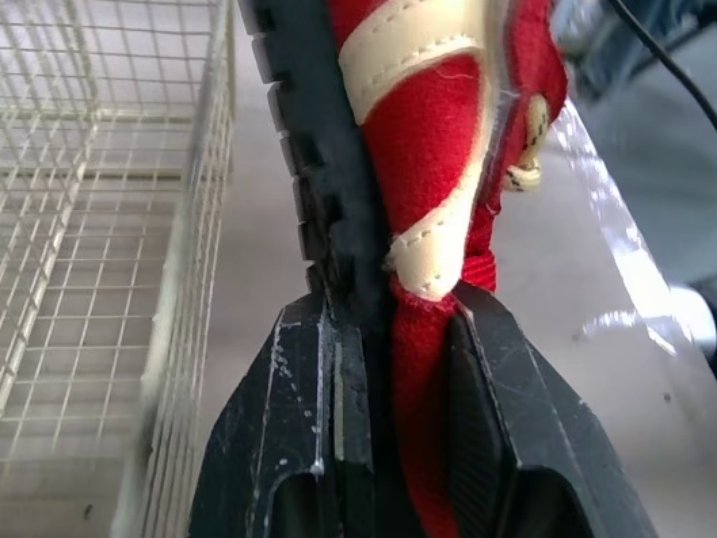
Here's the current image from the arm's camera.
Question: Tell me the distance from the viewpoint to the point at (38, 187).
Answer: Close to 25.6 centimetres.

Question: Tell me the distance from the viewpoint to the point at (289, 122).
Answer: Close to 7.8 centimetres.

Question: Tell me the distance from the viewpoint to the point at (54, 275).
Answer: Close to 23.0 centimetres.

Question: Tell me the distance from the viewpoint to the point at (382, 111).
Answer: Close to 7.3 centimetres.

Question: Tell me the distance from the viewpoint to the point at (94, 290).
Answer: Close to 22.9 centimetres.

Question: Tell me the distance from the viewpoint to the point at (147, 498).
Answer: Close to 10.0 centimetres.

